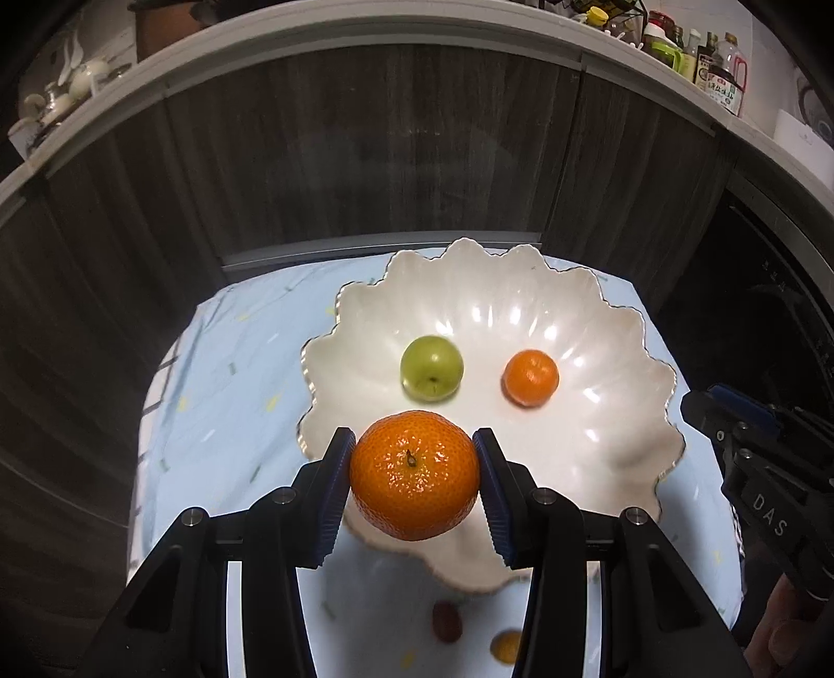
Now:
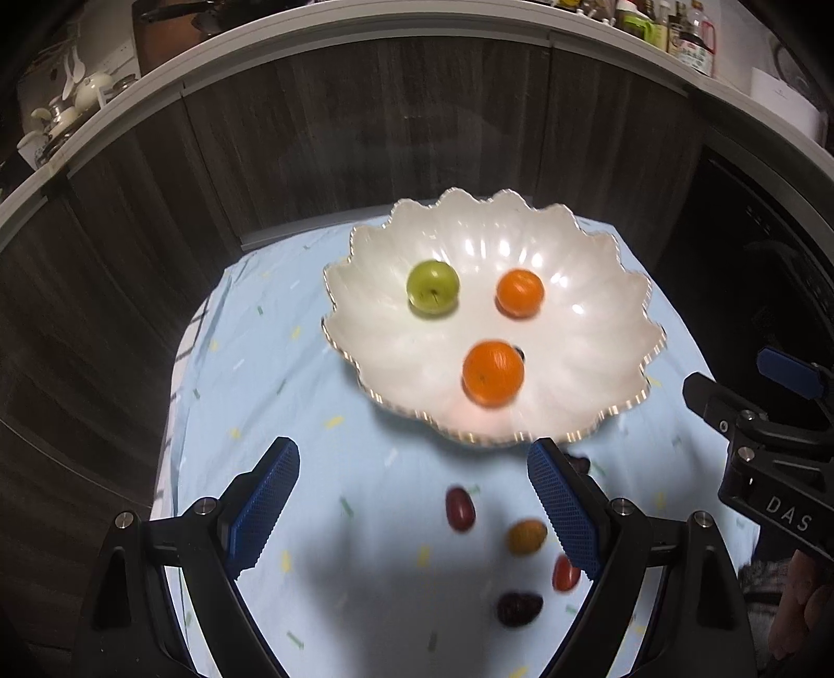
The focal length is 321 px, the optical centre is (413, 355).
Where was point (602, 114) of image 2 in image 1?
[628, 148]
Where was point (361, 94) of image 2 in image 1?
[363, 105]
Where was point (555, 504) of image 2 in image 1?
on the gripper
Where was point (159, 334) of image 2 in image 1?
[138, 345]
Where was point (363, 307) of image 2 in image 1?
[348, 392]
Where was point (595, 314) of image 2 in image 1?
[610, 402]
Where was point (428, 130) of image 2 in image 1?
[436, 152]
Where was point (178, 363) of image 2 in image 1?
[146, 416]
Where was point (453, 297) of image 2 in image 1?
[454, 384]
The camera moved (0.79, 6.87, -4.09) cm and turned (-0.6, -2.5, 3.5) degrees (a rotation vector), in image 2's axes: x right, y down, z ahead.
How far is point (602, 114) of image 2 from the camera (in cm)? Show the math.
In image 1: (628, 148)
Lens distortion: too large to triangulate
Estimated depth ~ 38.6 cm
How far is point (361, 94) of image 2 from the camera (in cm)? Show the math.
In image 1: (363, 105)
Lens distortion: too large to triangulate
Estimated depth ~ 36.2 cm
